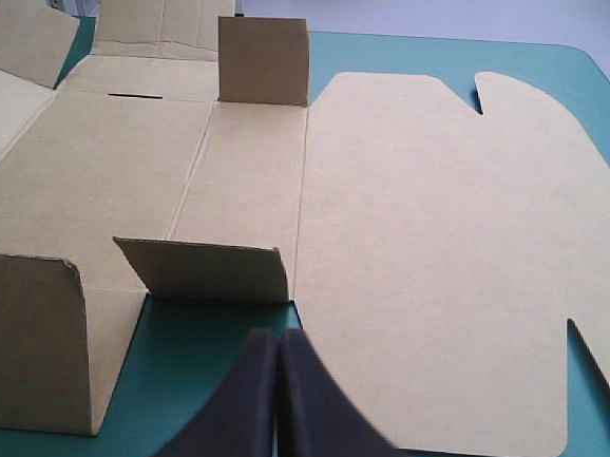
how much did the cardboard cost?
Can't tell, there's no price visible on it.
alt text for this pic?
Unfolded cardboard on a teal surface
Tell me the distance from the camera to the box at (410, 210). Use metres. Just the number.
0.429
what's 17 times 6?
17 times 6 is 102.
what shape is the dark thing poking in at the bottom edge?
It's roughly triangular, narrowing to a blunt tip at the top.
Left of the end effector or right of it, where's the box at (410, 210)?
right
